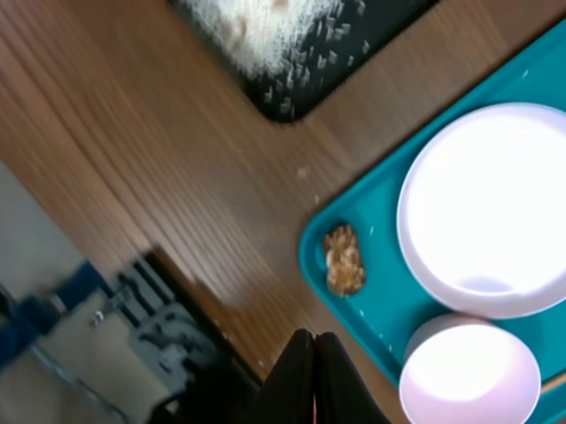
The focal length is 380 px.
Guess how far the spot at pixel <524, 171> is from the lens.
A) 0.642 metres B) 0.448 metres C) 0.313 metres
C
Looking at this photo, what's the depth of the spot at pixel <223, 328>?
A) 0.219 metres B) 0.386 metres C) 1.200 metres D) 0.681 metres
B
The spot at pixel <524, 277> further away than the spot at pixel <35, 200>?
A) Yes B) No
B
need distance the spot at pixel <524, 171> to the spot at pixel <524, 277>
A) 0.098 metres B) 0.050 metres
A
Compute the depth of the spot at pixel <494, 304> in camera coordinates.
A) 0.335 metres B) 0.160 metres C) 0.076 metres D) 0.036 metres
A
How long would a straight line from the spot at pixel <35, 200> to the spot at pixel <191, 136> be?
A) 0.102 metres B) 0.167 metres
B
How far into the scene is the spot at pixel <191, 136>, counting from the camera?
A) 0.354 metres B) 0.101 metres C) 0.189 metres D) 0.661 metres
A
